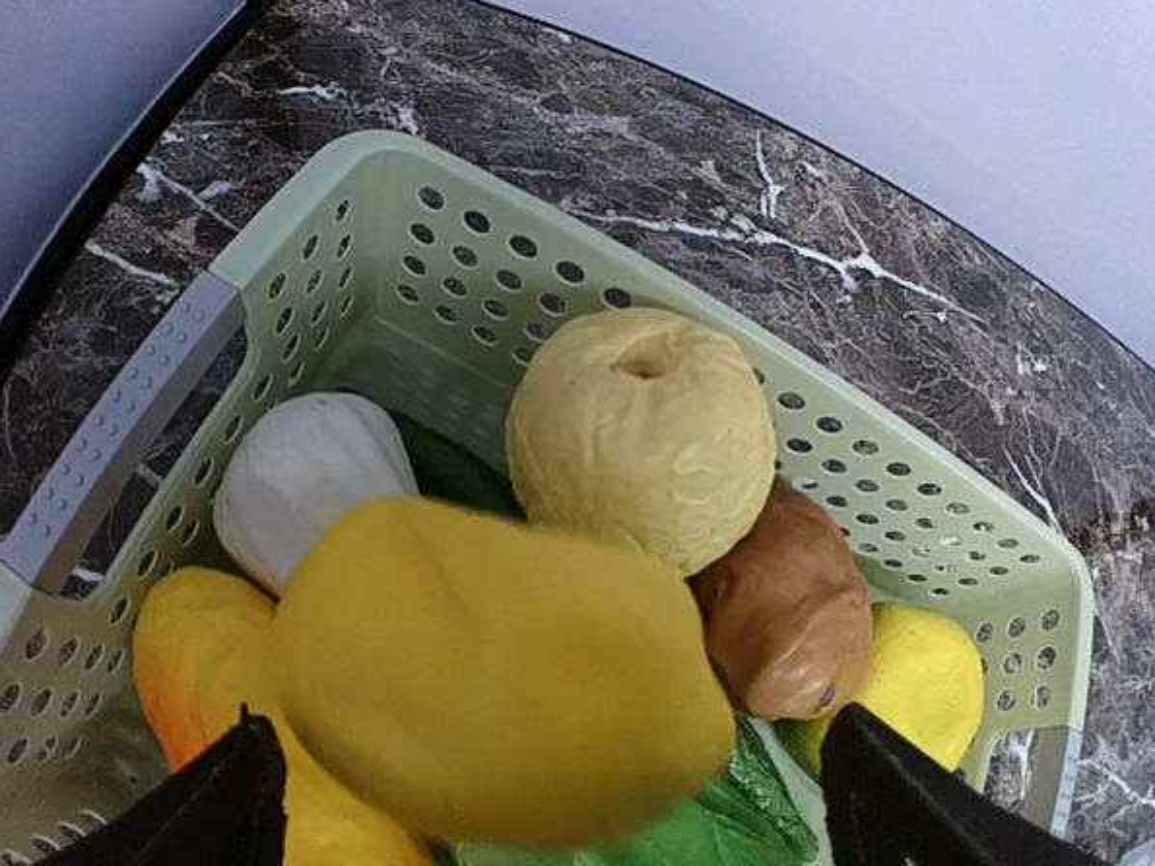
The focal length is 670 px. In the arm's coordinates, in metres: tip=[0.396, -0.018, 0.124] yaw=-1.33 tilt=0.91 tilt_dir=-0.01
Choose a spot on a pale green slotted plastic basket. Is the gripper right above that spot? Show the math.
Pale green slotted plastic basket: at (121, 430)
Spot straight below the gripper: (524, 748)
Offset right in the image ≈ -0.083 m
Offset up in the image ≈ 0.056 m
Image right, in the arm's axes = (cos(yaw), sin(yaw)) = (cos(-1.33), sin(-1.33)) = (0.238, -0.971)
Image up, in the arm's axes = (-sin(yaw), cos(yaw)) = (0.971, 0.238)
Move = offset right × image right + offset up × image up = -0.083 × (0.238, -0.971) + 0.056 × (0.971, 0.238) = (0.035, 0.094) m
New position = tip + move = (0.396, -0.018) + (0.035, 0.094) = (0.431, 0.076) m
Length of the move = √(0.035² + 0.094²) = 0.100 m
Lined up (within 0.02 m)? 0.100 ≥ 0.02, so no
